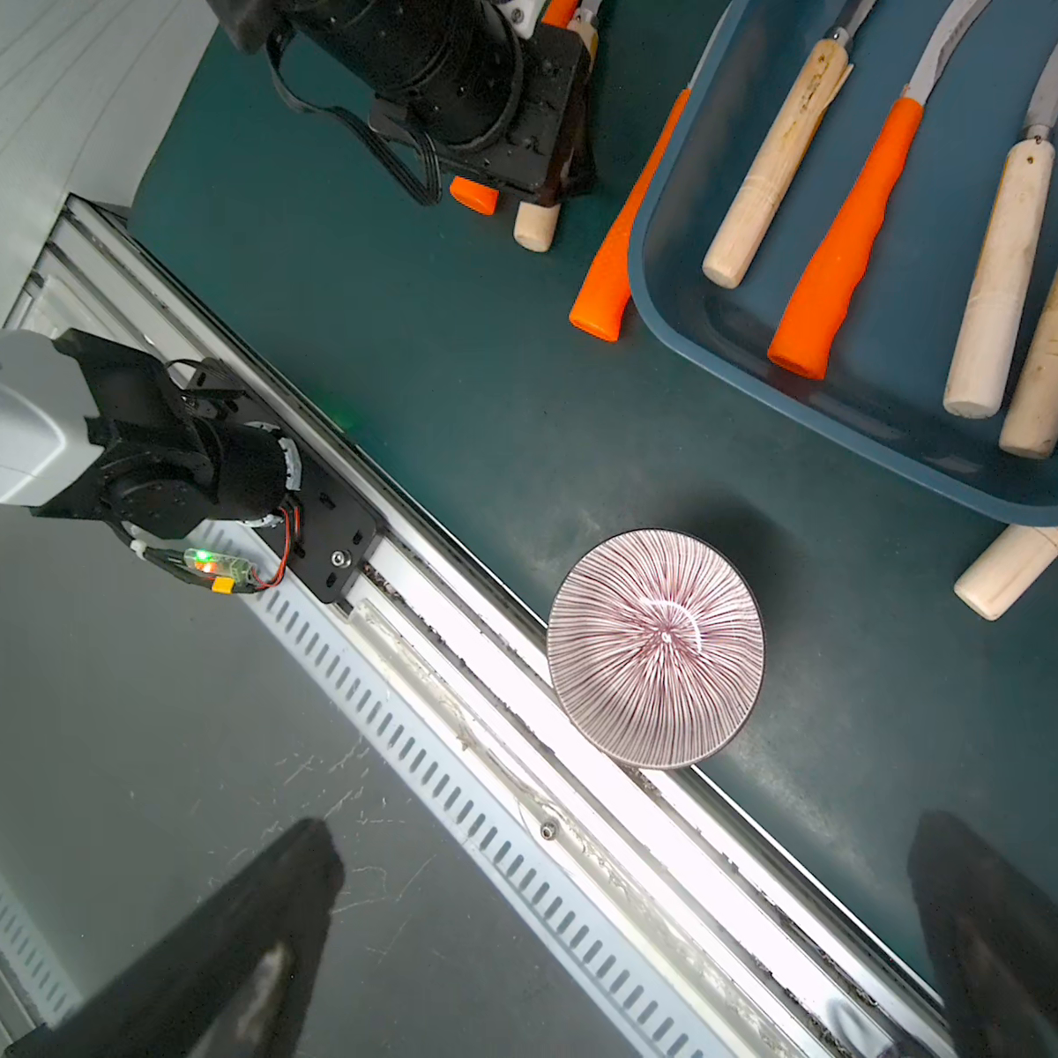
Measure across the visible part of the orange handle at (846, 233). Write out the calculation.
Actual span ~ 14.4 cm
Edge pixels: (793, 371), (898, 100)
Span in pixels = sqrt((898 - 793)**2 + (371 - 100)**2) = 291 px
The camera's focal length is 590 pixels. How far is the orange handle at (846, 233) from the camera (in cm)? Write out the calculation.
Depth = focal length * actual span / span in pixels = 590 * 14.4 / 291 = 29.2 cm
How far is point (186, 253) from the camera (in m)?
0.469
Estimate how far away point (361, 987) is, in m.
0.403
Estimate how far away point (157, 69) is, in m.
0.483
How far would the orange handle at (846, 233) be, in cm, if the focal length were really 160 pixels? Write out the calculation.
Depth = focal length * actual span / span in pixels = 160 * 14.4 / 291 = 7.9 cm
